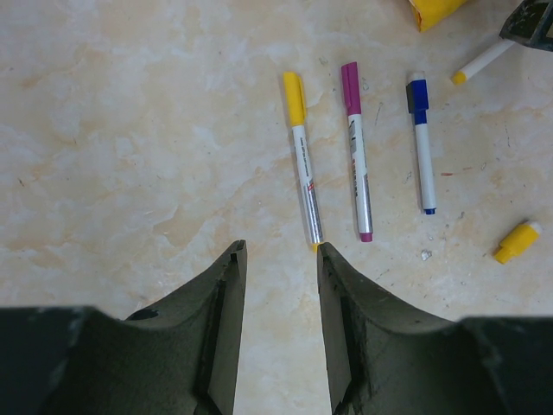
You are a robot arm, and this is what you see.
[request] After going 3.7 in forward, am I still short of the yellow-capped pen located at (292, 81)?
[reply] Yep
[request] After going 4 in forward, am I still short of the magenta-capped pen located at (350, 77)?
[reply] Yep
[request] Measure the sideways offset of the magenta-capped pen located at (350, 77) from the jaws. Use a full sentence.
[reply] Taken left-right from the claw, the magenta-capped pen located at (350, 77) is located 5.1 cm right.
